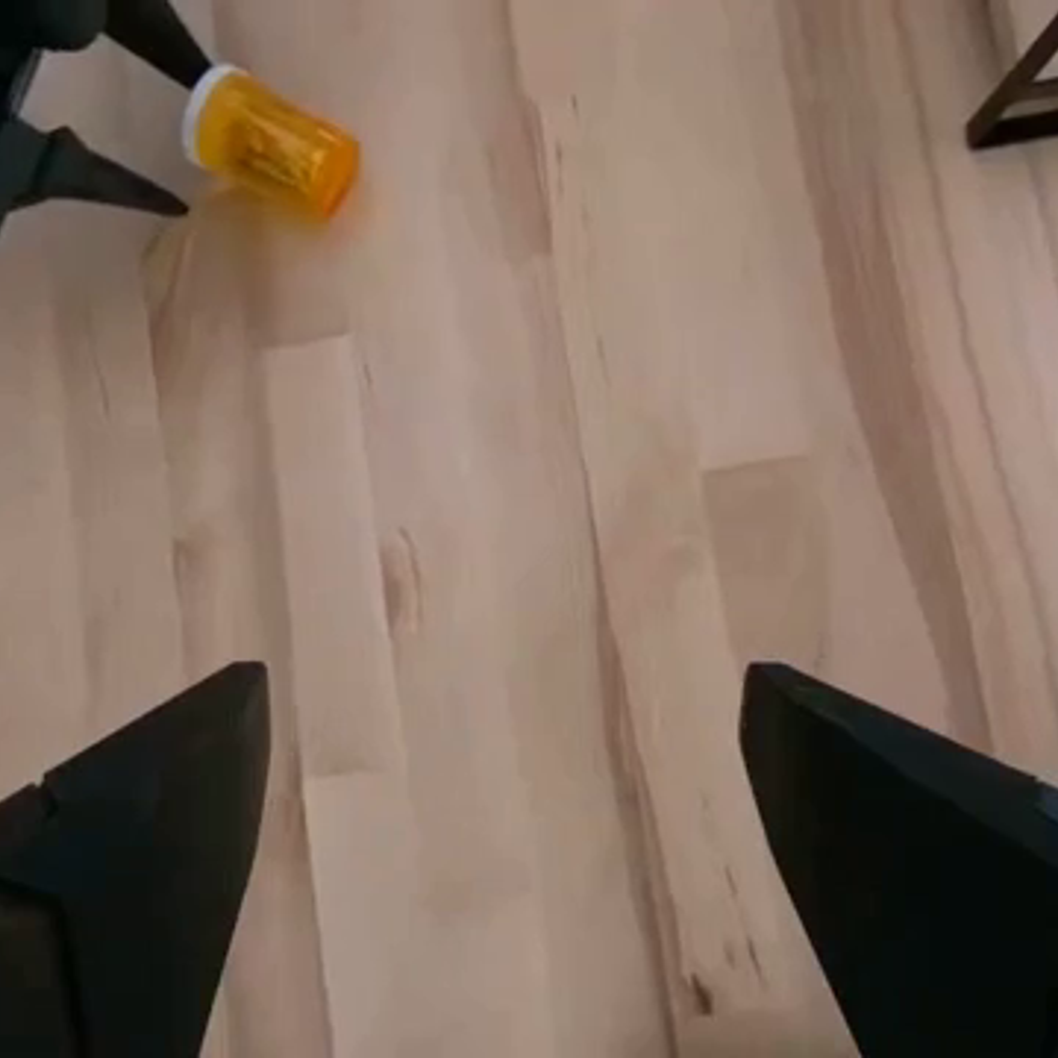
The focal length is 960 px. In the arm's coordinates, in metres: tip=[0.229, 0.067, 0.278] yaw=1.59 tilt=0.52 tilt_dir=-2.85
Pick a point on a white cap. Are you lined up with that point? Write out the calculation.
White cap: pixel (221, 72)
Spot straight below the gripper: (562, 678)
Error right in the picture ≈ -0.136 m
Error up in the picture ≈ 0.254 m
Picture right, in the arm's axes = (cos(yaw), sin(yaw)) = (cos(1.59), sin(1.59)) = (-0.019, 1.000)
Picture up, in the arm's axes = (-sin(yaw), cos(yaw)) = (-1.000, -0.019)
Move = error right × picture right + error up × picture up = -0.136 × (-0.019, 1.000) + 0.254 × (-1.000, -0.019) = (-0.251, -0.141) m
New position = tip + move = (0.229, 0.067) + (-0.251, -0.141) = (-0.022, -0.074) m
Distance to move = √((-0.251)² + (-0.141)²) = 0.288 m
Lined up (within 0.02 m)? 0.288 ≥ 0.02, so no
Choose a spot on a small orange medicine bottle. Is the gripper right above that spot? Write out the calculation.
Small orange medicine bottle: pixel (274, 148)
Spot straight below the gripper: (562, 678)
Error right in the picture ≈ -0.116 m
Error up in the picture ≈ 0.222 m
Picture right, in the arm's axes = (cos(yaw), sin(yaw)) = (cos(1.59), sin(1.59)) = (-0.019, 1.000)
Picture up, in the arm's axes = (-sin(yaw), cos(yaw)) = (-1.000, -0.019)
Move = error right × picture right + error up × picture up = -0.116 × (-0.019, 1.000) + 0.222 × (-1.000, -0.019) = (-0.220, -0.120) m
New position = tip + move = (0.229, 0.067) + (-0.220, -0.120) = (0.009, -0.053) m
Distance to move = √((-0.220)² + (-0.120)²) = 0.251 m
Lined up (within 0.02 m)? 0.251 ≥ 0.02, so no
